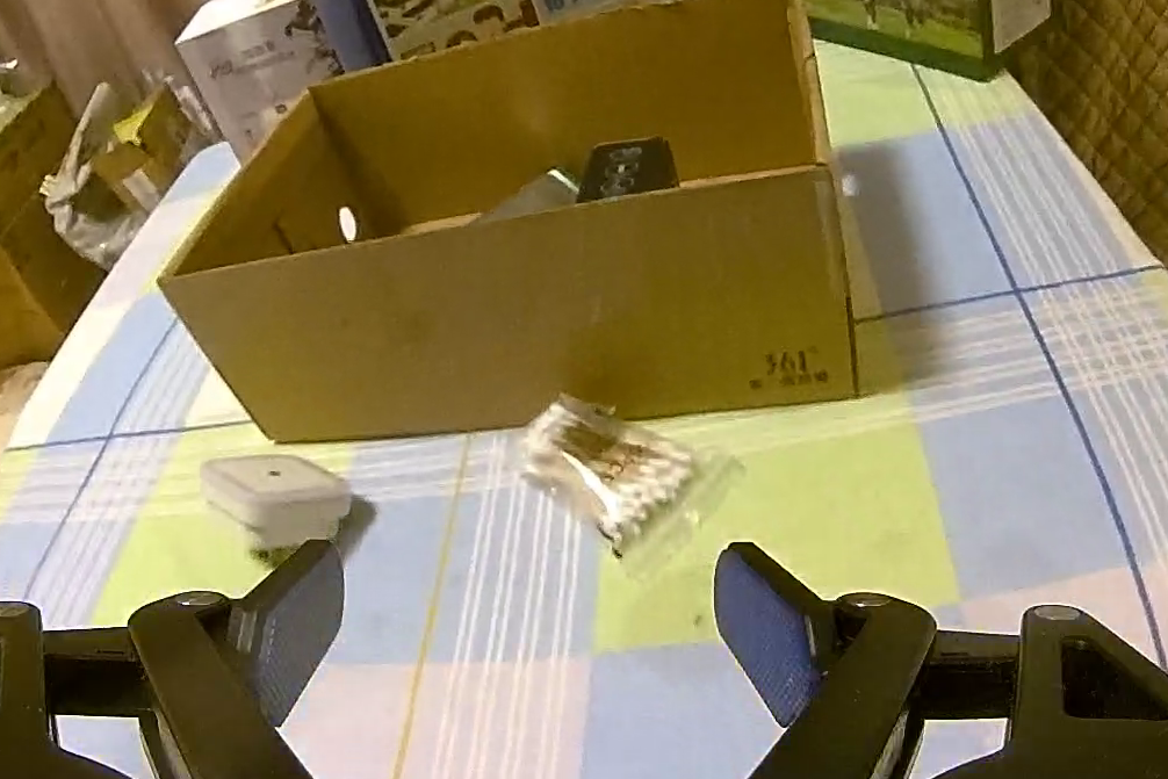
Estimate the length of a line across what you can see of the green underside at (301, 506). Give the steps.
Physical size ≈ 6.9 cm
Edge pixels: (211, 506), (351, 506)
Apparent size = 351 - 211 = 140 px
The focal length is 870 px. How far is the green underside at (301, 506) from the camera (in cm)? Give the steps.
Depth = focal length * physical size / apparent size = 870 * 6.9 / 140 = 42.9 cm
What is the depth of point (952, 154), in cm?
49.8
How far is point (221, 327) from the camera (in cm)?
43.5
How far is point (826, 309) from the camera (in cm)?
35.3
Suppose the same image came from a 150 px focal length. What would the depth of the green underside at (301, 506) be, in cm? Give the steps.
Depth = focal length * physical size / apparent size = 150 * 6.9 / 140 = 7.4 cm
